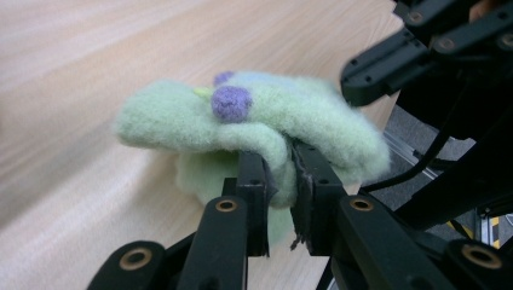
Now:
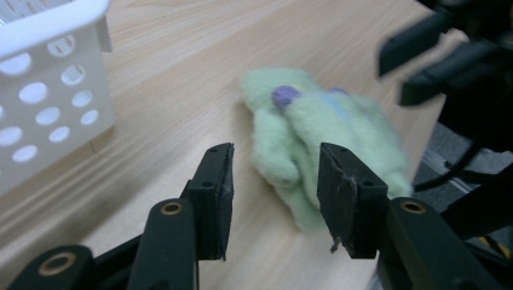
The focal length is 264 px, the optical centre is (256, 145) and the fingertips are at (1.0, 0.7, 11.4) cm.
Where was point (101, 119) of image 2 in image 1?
out of view
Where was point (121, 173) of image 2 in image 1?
[7, 184]
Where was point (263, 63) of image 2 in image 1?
[202, 50]
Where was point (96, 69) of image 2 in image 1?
out of view
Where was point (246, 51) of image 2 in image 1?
[183, 37]
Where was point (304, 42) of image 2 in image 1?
[251, 29]
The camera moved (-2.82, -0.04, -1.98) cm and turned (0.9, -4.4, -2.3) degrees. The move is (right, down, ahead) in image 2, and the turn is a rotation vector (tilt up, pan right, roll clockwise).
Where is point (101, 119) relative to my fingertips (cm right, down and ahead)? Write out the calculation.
Match in image 1: out of view, so can't triangulate
Depth by eye ≈ 13.7 cm
Right of the camera ≈ -8.2 cm
Down from the camera ≈ -1.4 cm
Offset = (right, down, depth) - fingertips = (-8.2, -1.4, 13.7) - (1.0, 0.7, 11.4) = (-9.2, -2.1, 2.3) cm
Is that point where the fingertips would close? no
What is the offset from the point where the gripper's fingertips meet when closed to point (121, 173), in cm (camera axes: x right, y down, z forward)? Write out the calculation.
Match in image 1: (7, 184)
Lens distortion: small
With the camera's turn undone = (7, 184) rotated by (-0.9, 4.4, 2.3) degrees = (41, 177)
Parallax in x = 41 - 121 = -80 px
Pixels from centre = 41 - 256 = -215 px
Depth = (focal length * move right - pixels from centre * move ahead) / parallax = (264 * (-2.82) - (-215) * (-1.98)) / (-80) = (-744.48 - 425.7) / (-80) = -1170.18 / (-80) = 14.6 cm
Right of the camera = (x - centre x) * depth / focal length = (121 - 256) * 14.6 / 264 = -7.5 cm
Down from the camera = (y - centre y) * depth / focal length = (173 - 145) * 14.6 / 264 = 1.5 cm
Offset = (right, down, depth) - fingertips = (-7.5, 1.5, 14.6) - (1.0, 0.7, 11.4) = (-8.5, 0.8, 3.2) cm
Is that point where the fingertips would close? no
